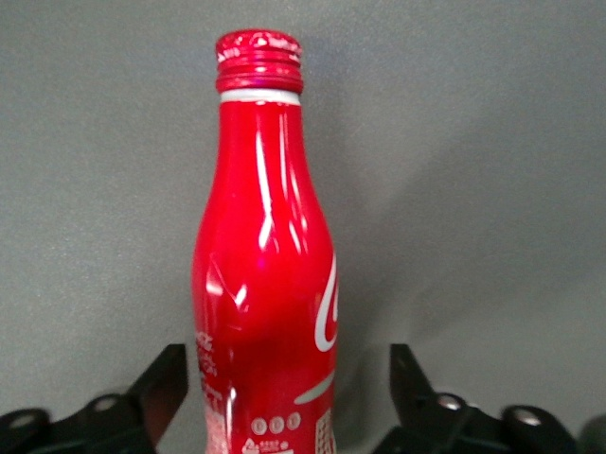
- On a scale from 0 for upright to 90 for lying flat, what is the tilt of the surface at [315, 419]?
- around 48 deg
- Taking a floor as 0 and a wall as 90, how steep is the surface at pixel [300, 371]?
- around 21 deg
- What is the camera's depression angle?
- around 80 deg
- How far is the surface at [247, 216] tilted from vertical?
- around 74 deg
